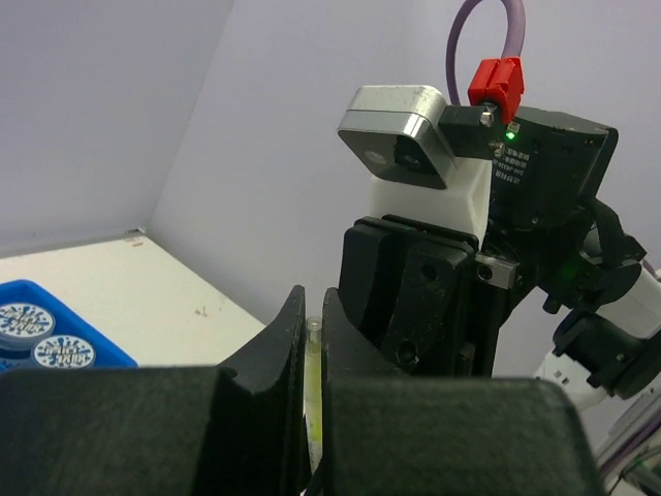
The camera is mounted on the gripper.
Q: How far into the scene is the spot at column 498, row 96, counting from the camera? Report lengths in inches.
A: approximately 5.9 inches
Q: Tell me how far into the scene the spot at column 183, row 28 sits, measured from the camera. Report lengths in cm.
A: approximately 72.9 centimeters
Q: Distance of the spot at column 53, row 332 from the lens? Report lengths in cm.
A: approximately 48.7 centimeters
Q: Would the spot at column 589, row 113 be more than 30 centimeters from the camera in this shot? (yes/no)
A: yes
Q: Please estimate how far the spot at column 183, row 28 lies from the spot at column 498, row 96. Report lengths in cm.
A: approximately 75.8 centimeters
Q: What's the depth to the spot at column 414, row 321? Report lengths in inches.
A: approximately 6.4 inches
